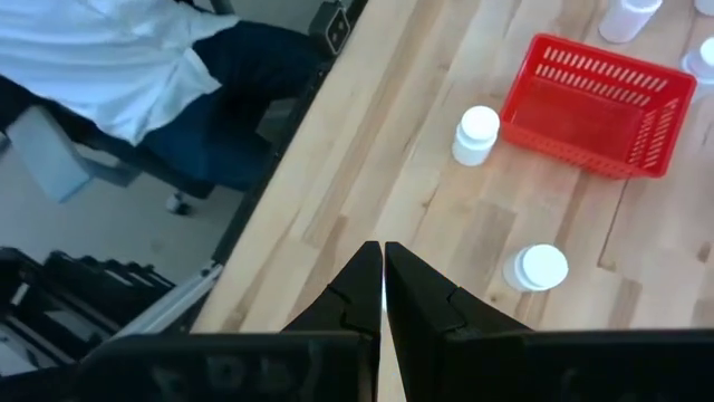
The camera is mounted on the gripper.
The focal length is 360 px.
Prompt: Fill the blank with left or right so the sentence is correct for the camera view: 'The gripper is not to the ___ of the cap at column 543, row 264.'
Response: Right

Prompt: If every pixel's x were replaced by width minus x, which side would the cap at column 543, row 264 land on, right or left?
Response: Left

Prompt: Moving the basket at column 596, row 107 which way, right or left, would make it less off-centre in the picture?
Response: Left

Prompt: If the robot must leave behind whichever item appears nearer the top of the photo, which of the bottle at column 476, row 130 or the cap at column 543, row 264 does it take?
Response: The cap

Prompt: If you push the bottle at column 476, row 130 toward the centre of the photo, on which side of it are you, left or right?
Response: Right

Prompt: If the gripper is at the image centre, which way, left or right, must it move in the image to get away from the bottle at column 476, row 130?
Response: Left

